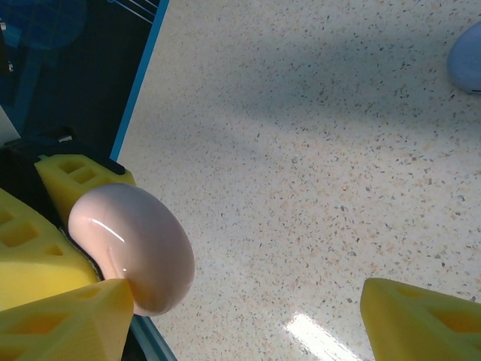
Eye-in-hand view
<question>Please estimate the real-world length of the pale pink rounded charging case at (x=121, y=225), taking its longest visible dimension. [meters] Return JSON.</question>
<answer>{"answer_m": 0.046}</answer>
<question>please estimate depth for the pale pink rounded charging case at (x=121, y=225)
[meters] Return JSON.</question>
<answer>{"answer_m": 0.088}</answer>
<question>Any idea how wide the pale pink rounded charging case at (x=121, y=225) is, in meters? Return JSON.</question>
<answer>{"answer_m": 0.030}</answer>
